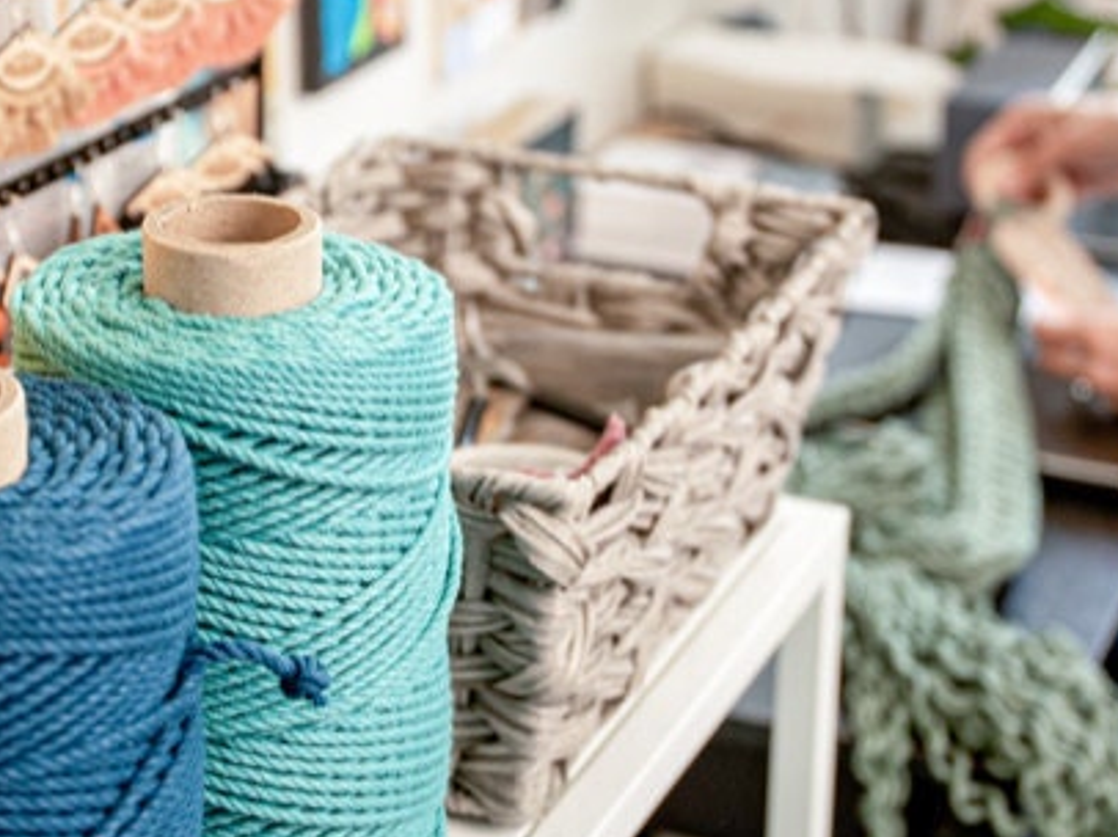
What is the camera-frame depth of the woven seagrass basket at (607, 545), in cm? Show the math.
Edges: (513, 149), (513, 826)
Physical size across the line of sight: about 31.0 cm
Size in pixels = 826 - 149 = 677 px
Focal length: about 2400 px
Depth = focal length * physical size / size in pixels = 2400 * 31.0 / 677 = 109.9 cm
